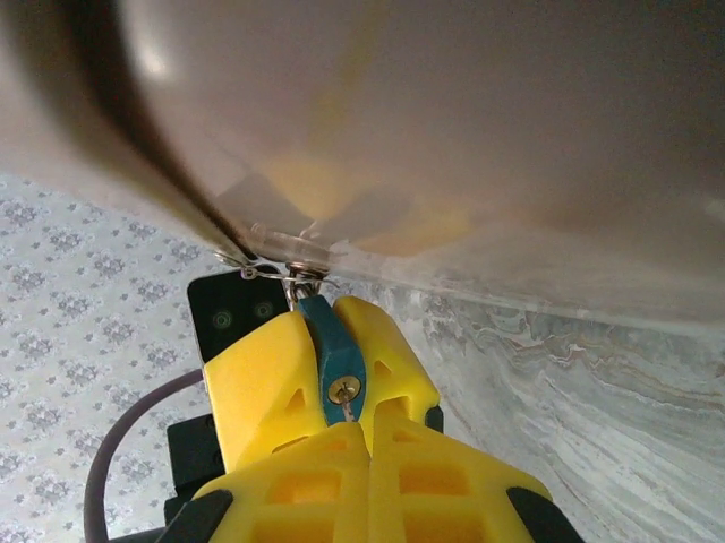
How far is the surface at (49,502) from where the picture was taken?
69.9 centimeters
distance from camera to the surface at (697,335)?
14.6 centimeters
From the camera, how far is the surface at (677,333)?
15.3 centimeters
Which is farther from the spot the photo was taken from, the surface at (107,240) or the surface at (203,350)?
The surface at (107,240)
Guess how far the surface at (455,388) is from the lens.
38.7 centimeters
